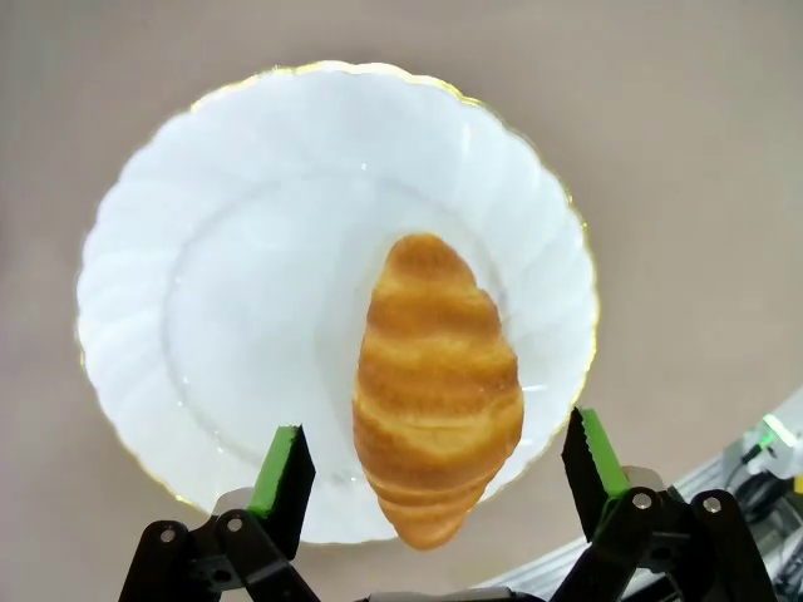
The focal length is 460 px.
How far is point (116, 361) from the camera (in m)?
0.17
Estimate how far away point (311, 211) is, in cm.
16.2
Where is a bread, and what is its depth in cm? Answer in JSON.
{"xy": [438, 383], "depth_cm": 15.5}
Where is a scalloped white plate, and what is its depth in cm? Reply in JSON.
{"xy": [227, 251], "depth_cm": 16.4}
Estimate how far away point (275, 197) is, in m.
0.16
